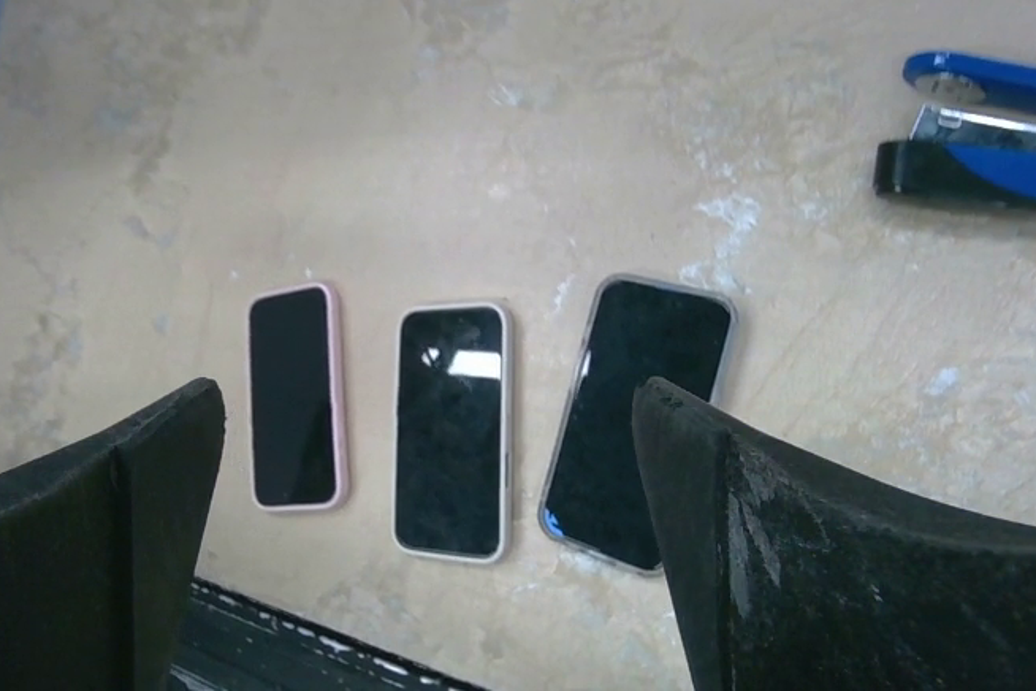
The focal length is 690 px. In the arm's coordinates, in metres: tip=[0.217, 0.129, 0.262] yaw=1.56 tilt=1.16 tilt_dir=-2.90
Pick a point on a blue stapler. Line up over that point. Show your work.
Blue stapler: at (995, 129)
Going straight down, the gripper lands at: (664, 431)
Offset right in the image ~ 0.154 m
Offset up in the image ~ 0.127 m
Image right, in the arm's axes = (cos(yaw), sin(yaw)) = (cos(1.56), sin(1.56)) = (0.011, 1.000)
Image up, in the arm's axes = (-sin(yaw), cos(yaw)) = (-1.000, 0.011)
Move = offset right * image right + offset up * image up = 0.154 * (0.011, 1.000) + 0.127 * (-1.000, 0.011) = (-0.125, 0.155) m
Target = tip + move = (0.217, 0.129) + (-0.125, 0.155) = (0.092, 0.284) m
Distance to move = sqrt((-0.125)**2 + 0.155**2) = 0.199 m
Lined up before moving (within 0.02 m)? 0.199 >= 0.02, so no
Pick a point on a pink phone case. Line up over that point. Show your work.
Pink phone case: at (335, 390)
Going straight down, the gripper lands at: (664, 431)
Offset right in the image ~ -0.205 m
Offset up in the image ~ 0.030 m
Image right, in the arm's axes = (cos(yaw), sin(yaw)) = (cos(1.56), sin(1.56)) = (0.011, 1.000)
Image up, in the arm's axes = (-sin(yaw), cos(yaw)) = (-1.000, 0.011)
Move = offset right * image right + offset up * image up = -0.205 * (0.011, 1.000) + 0.030 * (-1.000, 0.011) = (-0.032, -0.205) m
Target = tip + move = (0.217, 0.129) + (-0.032, -0.205) = (0.185, -0.076) m
Distance to move = sqrt((-0.032)**2 + (-0.205)**2) = 0.207 m
Lined up before moving (within 0.02 m)? 0.207 >= 0.02, so no
